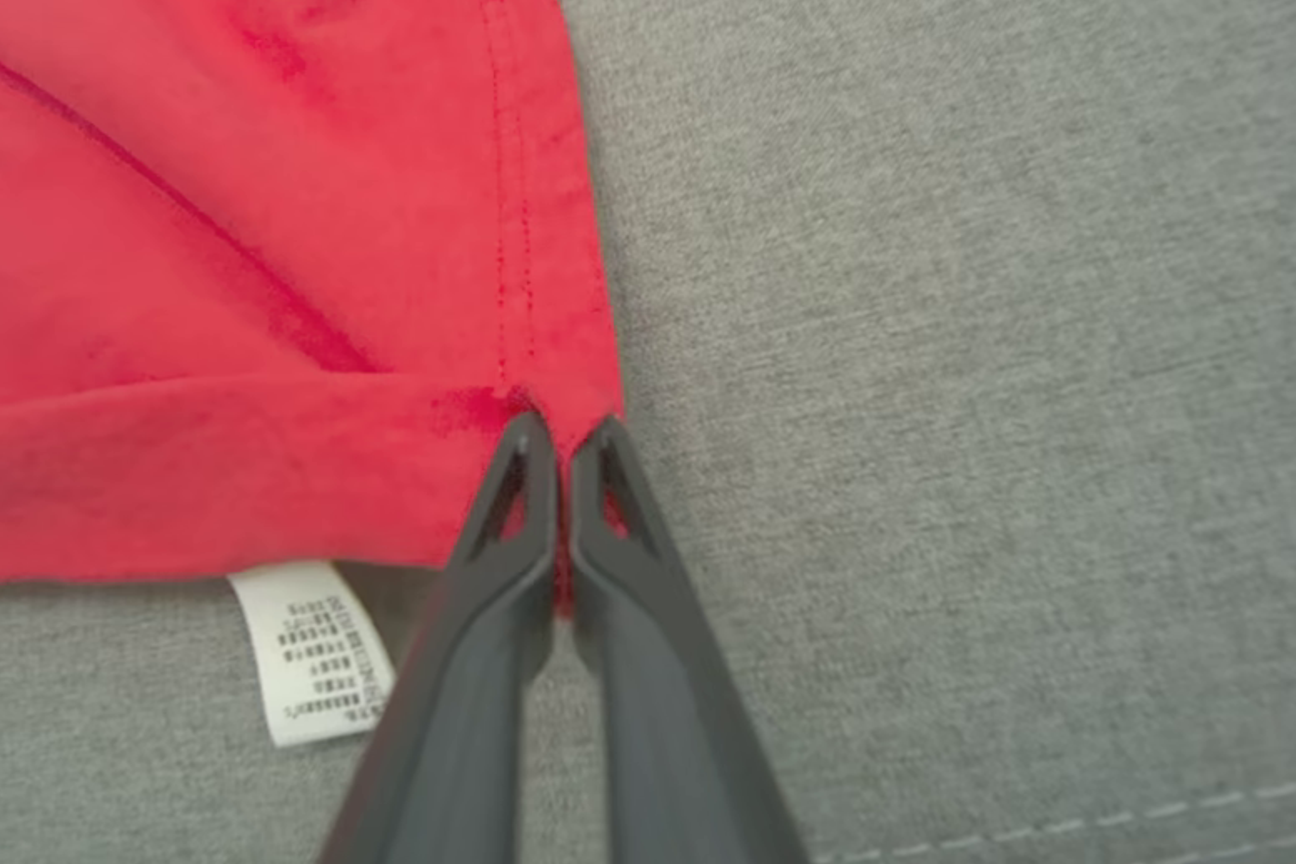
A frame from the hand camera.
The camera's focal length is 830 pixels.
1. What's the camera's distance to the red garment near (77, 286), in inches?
7.3 inches.
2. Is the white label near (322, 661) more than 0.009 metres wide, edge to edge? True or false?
True.
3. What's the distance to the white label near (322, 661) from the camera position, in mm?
135 millimetres.
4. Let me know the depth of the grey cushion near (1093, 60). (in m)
0.133 metres.
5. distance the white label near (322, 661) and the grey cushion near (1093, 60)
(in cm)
16.0 centimetres.
